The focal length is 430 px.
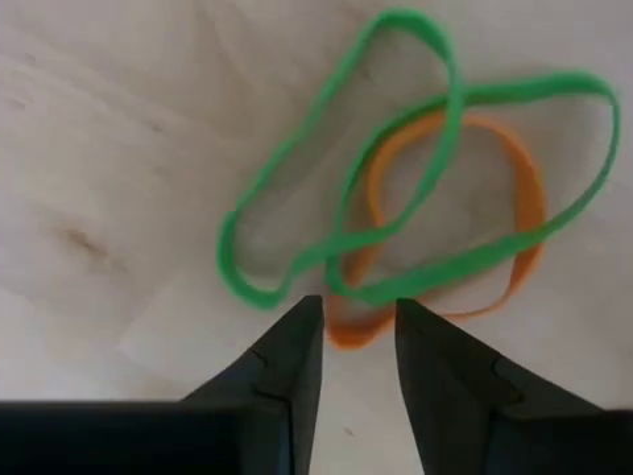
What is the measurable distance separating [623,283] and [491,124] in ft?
0.188

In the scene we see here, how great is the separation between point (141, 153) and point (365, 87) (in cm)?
5.2

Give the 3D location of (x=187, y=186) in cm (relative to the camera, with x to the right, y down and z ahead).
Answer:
(-3.0, -1.2, 10.0)

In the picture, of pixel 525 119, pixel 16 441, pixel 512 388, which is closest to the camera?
pixel 16 441

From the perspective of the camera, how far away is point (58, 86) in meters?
0.091

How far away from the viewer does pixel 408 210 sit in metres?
0.100

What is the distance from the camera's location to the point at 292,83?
9.0cm

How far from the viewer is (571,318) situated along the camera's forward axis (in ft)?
0.370

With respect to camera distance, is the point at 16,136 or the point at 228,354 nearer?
the point at 16,136

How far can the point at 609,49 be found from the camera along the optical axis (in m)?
0.086

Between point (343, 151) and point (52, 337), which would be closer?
point (343, 151)

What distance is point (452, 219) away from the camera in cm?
10.2

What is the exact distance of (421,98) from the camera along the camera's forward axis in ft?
0.297

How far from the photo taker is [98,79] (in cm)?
9.0

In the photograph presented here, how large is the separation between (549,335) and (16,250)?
14.2cm

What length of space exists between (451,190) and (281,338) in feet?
0.170

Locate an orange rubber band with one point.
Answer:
[529, 226]

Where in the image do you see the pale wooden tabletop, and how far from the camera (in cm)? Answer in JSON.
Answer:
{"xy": [56, 145], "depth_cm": 9.7}

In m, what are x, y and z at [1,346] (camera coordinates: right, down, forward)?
(-0.089, 0.031, 0.121)
